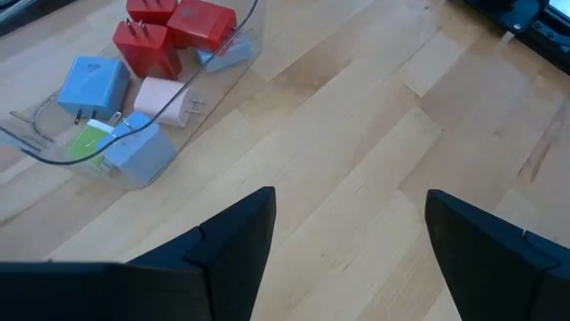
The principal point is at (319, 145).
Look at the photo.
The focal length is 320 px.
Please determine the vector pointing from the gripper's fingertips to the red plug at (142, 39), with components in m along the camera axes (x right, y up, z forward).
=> (-0.181, 0.121, 0.196)
